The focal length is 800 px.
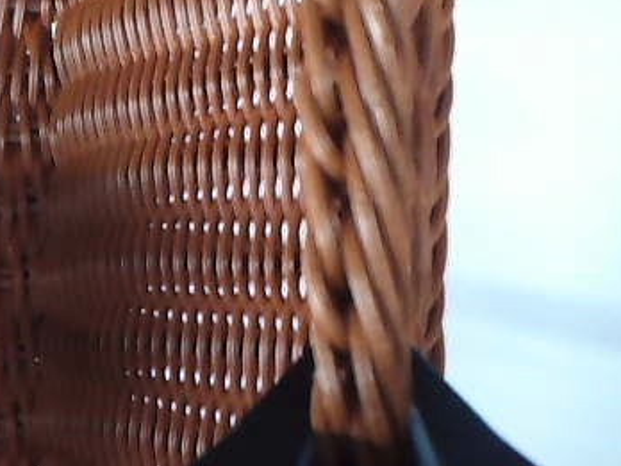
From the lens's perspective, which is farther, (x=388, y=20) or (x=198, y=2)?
(x=198, y=2)

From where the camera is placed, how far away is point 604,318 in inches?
10.07

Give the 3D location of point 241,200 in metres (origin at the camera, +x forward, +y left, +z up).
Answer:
(0.202, 0.017, 0.008)

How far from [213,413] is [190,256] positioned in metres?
0.041

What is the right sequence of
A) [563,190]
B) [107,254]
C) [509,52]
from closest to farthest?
1. [107,254]
2. [563,190]
3. [509,52]

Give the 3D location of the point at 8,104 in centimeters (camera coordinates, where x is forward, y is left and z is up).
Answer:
(25.6, 9.3, 4.0)

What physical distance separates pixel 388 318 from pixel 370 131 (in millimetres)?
24

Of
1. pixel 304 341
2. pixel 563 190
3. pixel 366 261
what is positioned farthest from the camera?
pixel 563 190

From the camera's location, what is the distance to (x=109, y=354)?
9.28 inches

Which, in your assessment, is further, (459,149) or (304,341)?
(459,149)

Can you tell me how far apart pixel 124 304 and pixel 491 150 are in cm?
14.5

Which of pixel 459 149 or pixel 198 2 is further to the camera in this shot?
pixel 459 149

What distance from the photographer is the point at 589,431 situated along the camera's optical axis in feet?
0.828

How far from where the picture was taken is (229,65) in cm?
20.6

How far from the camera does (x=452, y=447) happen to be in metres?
0.095

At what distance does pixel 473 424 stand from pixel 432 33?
57 millimetres

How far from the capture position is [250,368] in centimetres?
19.8

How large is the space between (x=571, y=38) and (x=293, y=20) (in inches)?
5.34

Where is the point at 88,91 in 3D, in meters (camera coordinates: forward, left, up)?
(0.246, 0.067, 0.043)

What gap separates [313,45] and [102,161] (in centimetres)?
14.6

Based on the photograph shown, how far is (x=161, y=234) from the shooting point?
221 mm

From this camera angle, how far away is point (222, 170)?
206 mm

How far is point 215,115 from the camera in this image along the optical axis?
20.8cm
